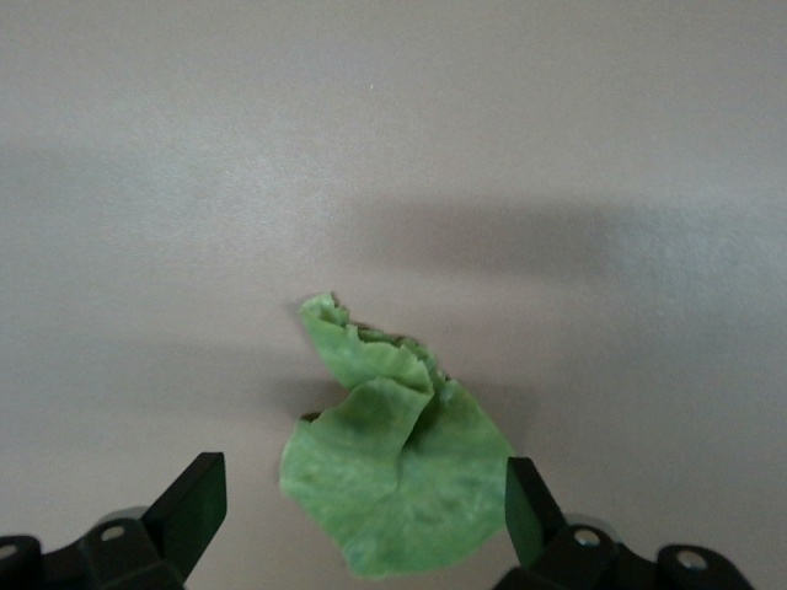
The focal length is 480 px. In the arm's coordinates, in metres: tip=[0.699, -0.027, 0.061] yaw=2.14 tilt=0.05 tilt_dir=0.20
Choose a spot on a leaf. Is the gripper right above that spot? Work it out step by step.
Leaf: at (391, 461)
Going straight down, the gripper lands at: (376, 424)
Error right in the image ≈ 0.006 m
Error up in the image ≈ -0.022 m
Image right, in the arm's axes = (cos(yaw), sin(yaw)) = (cos(2.14), sin(2.14)) = (-0.539, 0.842)
Image up, in the arm's axes = (-sin(yaw), cos(yaw)) = (-0.842, -0.539)
Move = error right · image right + error up · image up = 0.006 · (-0.539, 0.842) + (-0.022) · (-0.842, -0.539) = (0.015, 0.017) m
New position = tip + move = (0.699, -0.027) + (0.015, 0.017) = (0.714, -0.010) m
Length of the move = √(0.015² + 0.017²) = 0.023 m
Lined up (within 0.02 m)? 0.023 ≥ 0.02, so no
